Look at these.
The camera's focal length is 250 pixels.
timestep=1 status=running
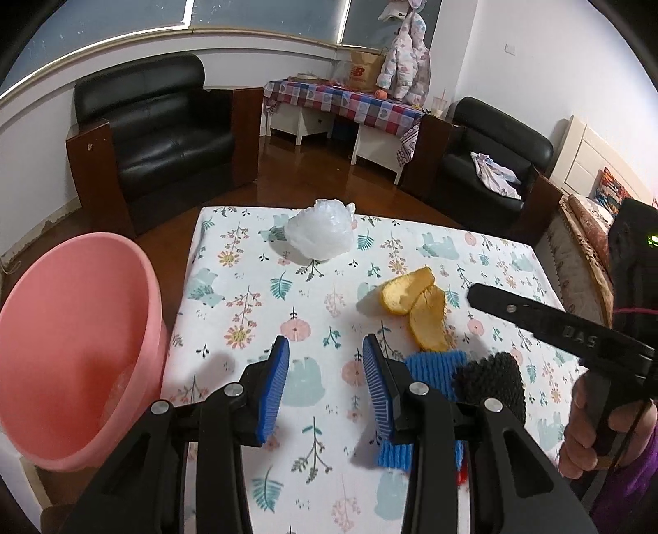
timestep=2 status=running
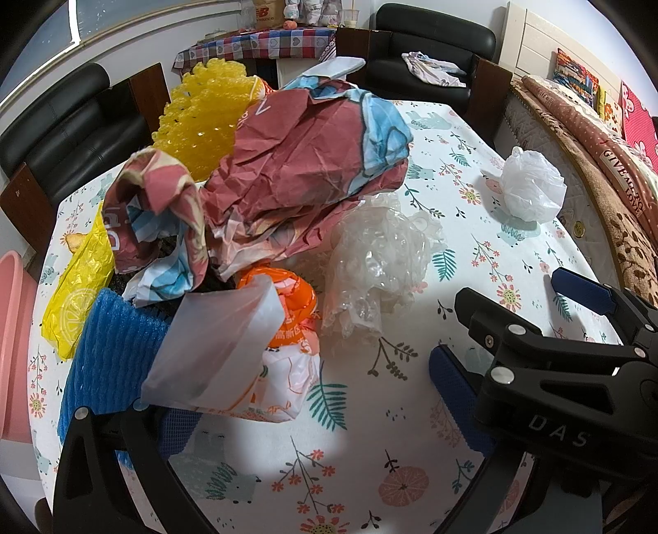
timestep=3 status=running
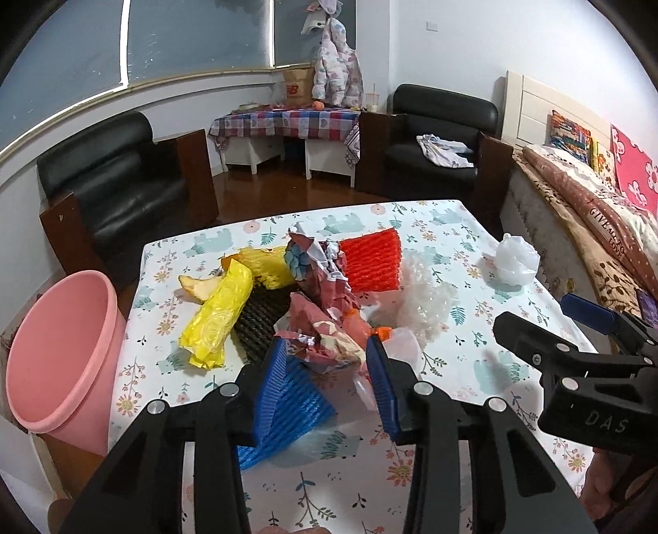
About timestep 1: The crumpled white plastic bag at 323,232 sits 0.217m from the camera.
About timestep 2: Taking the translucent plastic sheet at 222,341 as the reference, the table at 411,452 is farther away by 0.032m.
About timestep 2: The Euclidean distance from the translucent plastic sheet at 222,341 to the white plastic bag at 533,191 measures 0.215m.
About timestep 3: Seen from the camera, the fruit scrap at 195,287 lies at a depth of 0.228m.
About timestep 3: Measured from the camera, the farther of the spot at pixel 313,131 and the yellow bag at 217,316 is the spot at pixel 313,131.
